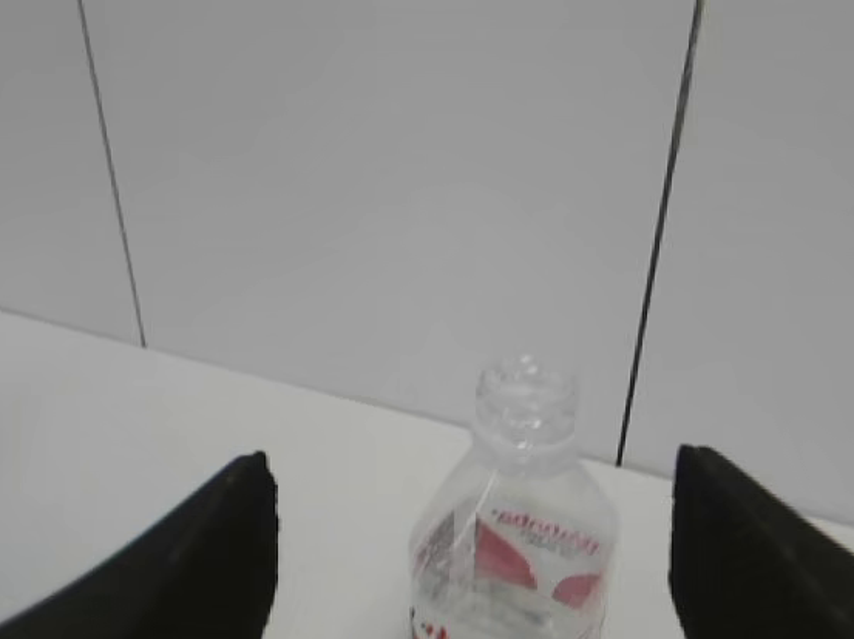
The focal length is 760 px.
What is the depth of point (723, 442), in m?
0.50
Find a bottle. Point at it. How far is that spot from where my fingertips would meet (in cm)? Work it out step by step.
Where the fingertips would meet: pixel (471, 502), depth ≈ 12.1 cm
Bottle: pixel (507, 587), depth ≈ 22.2 cm
Ahead = object depth − fingertip depth = 22.2 − 12.1 = 10.1 cm
Right of the fingertips ≈ 0.9 cm
Down from the fingertips ≈ 4.6 cm
Straight-line distance = √(ahead² + right² + down²) = √(10.1² + 0.9² + 4.6²) = 11.1 cm
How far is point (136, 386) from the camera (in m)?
0.60
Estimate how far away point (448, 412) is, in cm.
56.6
